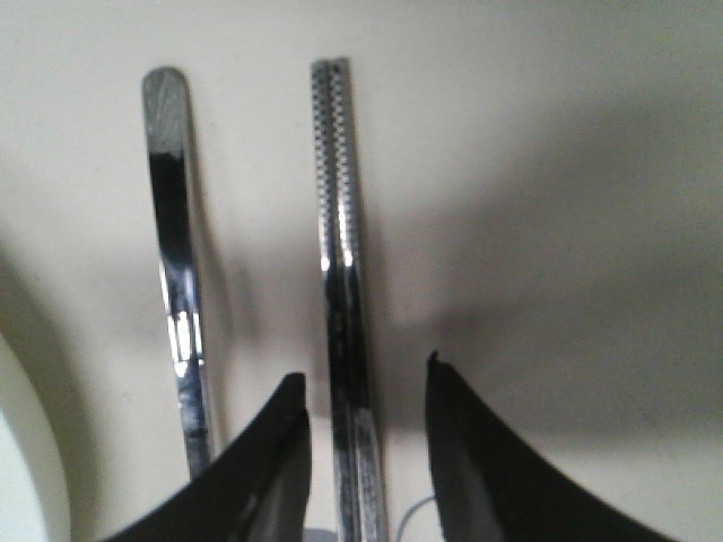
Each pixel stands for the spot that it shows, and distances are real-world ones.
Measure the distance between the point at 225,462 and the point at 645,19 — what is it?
0.105 m

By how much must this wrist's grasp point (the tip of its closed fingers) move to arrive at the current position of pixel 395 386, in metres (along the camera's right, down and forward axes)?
(0.006, -0.002, 0.014)

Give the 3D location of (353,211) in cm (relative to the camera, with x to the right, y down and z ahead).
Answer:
(-0.1, -1.0, 11.9)

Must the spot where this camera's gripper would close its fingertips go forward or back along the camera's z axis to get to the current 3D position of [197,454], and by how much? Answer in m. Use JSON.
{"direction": "forward", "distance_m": 0.020}

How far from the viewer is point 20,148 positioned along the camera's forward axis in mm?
126

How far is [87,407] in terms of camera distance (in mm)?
141

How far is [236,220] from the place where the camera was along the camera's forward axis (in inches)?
4.89

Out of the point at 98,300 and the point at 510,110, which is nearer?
the point at 510,110

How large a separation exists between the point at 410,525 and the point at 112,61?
0.420 feet

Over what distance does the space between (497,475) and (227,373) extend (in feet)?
0.258

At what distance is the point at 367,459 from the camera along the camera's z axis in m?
0.135

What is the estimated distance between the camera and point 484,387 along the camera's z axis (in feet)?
0.419

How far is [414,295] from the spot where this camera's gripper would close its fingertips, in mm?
27

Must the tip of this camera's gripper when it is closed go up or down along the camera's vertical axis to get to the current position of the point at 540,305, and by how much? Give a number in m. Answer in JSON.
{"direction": "up", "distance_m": 0.022}

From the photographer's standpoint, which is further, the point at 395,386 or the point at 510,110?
the point at 395,386

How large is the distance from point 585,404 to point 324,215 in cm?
7.2

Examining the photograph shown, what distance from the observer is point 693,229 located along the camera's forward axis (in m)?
0.113

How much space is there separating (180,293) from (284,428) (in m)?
0.052

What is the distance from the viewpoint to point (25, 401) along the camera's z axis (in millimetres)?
129

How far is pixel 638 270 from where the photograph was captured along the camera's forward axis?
0.382 feet

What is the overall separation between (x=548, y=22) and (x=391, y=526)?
12.1cm

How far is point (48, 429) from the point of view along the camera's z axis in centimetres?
13.6

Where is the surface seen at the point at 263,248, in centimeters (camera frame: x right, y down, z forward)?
(-2.1, -0.2, 12.5)

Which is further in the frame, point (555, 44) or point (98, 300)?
point (98, 300)

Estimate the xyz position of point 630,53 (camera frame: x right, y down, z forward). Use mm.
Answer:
(51, -38, 105)
